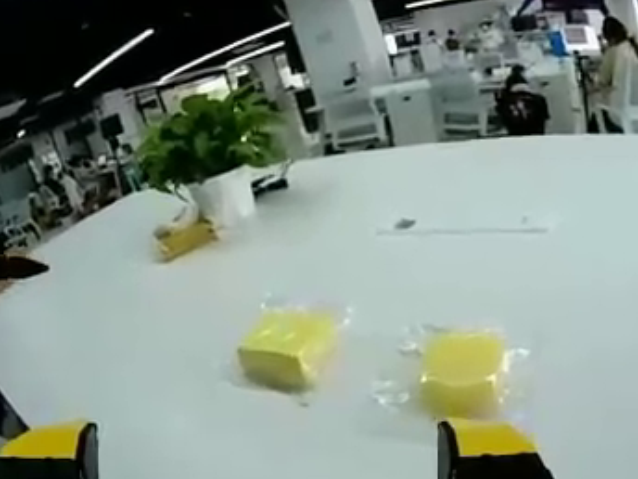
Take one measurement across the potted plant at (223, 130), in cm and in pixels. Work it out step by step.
Physical span ≈ 28.9 cm
Opposite edges: (187, 192), (248, 88)
Span in pixels = √((248 - 187)² + (192 - 88)²) = 121 px
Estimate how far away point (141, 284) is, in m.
0.789
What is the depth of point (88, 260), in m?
1.119
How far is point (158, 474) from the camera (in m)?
0.327
